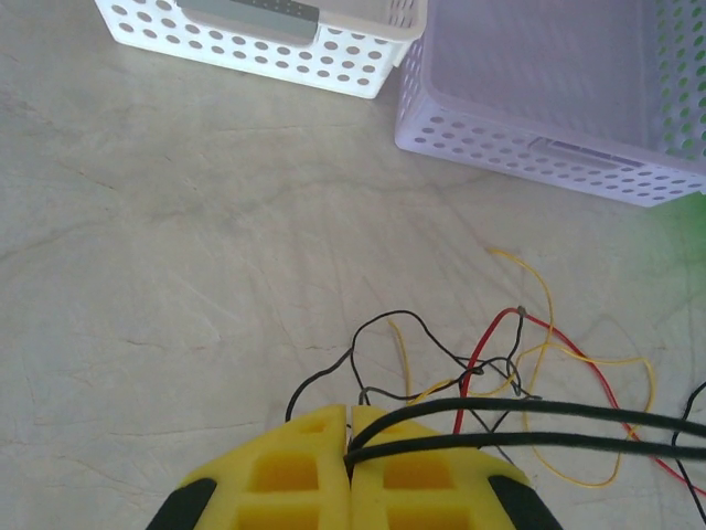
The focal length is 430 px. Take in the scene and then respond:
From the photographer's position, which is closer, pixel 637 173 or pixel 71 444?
pixel 71 444

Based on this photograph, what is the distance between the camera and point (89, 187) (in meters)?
0.28

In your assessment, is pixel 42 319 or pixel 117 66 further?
pixel 117 66

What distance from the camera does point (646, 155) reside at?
280 mm

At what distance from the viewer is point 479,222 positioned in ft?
1.09

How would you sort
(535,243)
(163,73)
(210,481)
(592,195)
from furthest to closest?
(592,195), (535,243), (163,73), (210,481)

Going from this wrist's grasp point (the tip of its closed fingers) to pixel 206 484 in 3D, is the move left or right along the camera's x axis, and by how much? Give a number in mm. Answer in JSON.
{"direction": "left", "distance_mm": 21}

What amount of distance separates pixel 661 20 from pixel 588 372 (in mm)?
334

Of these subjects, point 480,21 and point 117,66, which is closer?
point 117,66

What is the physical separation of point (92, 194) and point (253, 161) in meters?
0.11

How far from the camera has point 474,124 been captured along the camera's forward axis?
276 mm

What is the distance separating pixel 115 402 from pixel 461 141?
279 millimetres

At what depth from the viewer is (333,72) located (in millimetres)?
303

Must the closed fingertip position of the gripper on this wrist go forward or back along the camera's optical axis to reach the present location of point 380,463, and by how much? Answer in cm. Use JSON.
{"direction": "back", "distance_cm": 2.3}

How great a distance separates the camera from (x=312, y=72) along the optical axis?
1.002 feet

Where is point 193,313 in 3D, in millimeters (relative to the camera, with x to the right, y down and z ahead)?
(-97, 30, 274)

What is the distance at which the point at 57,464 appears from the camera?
0.791 ft

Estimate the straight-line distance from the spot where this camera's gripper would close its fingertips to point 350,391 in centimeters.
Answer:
19.8

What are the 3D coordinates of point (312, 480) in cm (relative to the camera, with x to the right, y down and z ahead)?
(-0.6, 3.5, 7.1)

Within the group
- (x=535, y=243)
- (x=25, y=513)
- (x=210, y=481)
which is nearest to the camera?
(x=210, y=481)

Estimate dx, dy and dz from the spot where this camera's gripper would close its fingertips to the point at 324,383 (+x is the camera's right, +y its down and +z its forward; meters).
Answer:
(-0.015, 0.041, 0.190)

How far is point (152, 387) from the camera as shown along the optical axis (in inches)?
10.24

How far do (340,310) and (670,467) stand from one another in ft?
0.91

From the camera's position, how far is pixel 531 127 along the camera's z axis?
264 millimetres

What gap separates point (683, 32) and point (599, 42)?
0.06 m

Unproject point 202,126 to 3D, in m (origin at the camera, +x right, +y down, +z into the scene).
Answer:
(-0.101, -0.098, 0.303)

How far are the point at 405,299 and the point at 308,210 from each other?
0.306 ft
